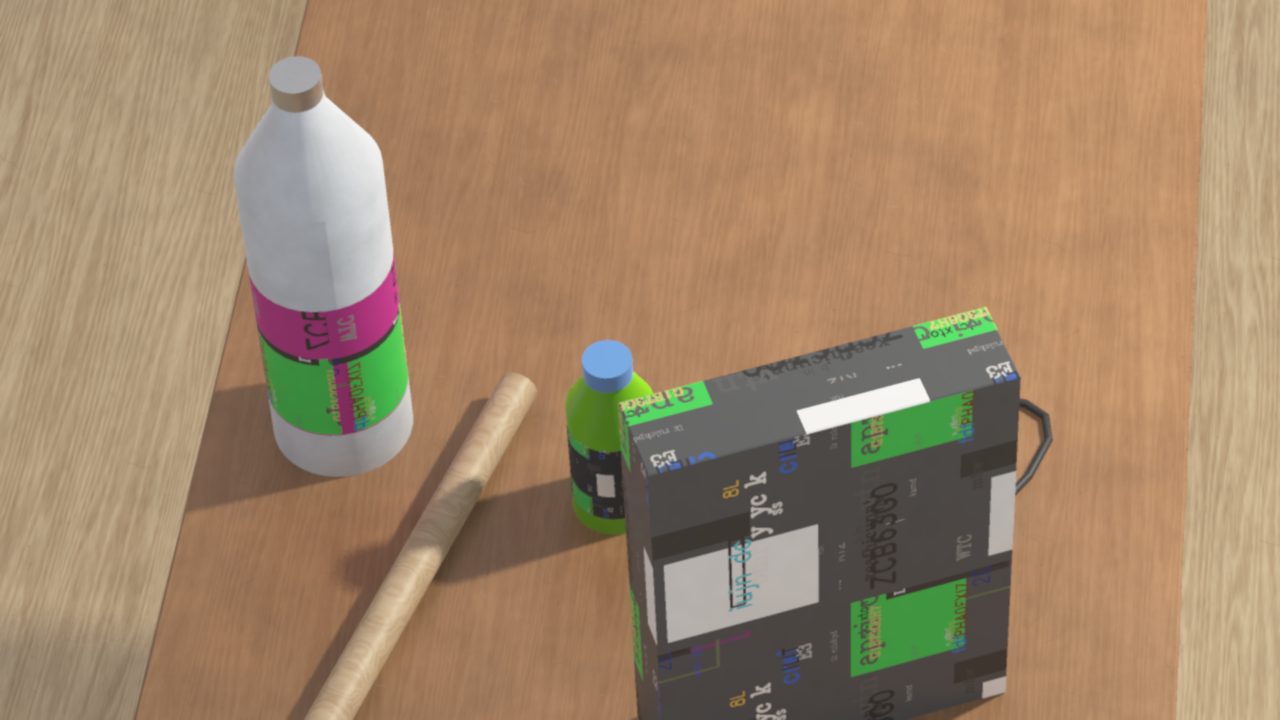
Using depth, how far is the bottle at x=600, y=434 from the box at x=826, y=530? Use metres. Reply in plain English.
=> roughly 0.23 metres
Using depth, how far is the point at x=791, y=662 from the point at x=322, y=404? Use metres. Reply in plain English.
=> roughly 0.36 metres
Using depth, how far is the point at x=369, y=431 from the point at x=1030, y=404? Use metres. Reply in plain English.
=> roughly 0.41 metres
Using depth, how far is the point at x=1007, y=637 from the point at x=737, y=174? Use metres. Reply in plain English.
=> roughly 0.46 metres
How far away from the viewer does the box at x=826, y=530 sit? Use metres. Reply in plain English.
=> It's 2.33 metres away.
